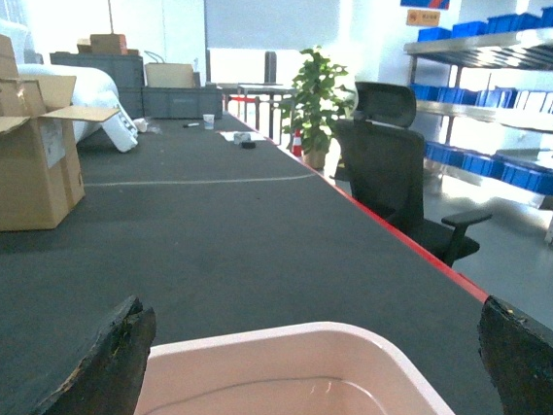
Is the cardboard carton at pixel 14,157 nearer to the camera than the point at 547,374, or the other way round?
The point at 547,374, it seems.

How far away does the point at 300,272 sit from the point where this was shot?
It's roughly 73.9 cm from the lens.

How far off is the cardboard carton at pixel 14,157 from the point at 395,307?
About 80.4 cm.

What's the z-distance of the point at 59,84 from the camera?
I'd estimate 106.4 cm.

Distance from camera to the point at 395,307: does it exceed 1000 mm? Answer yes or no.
no

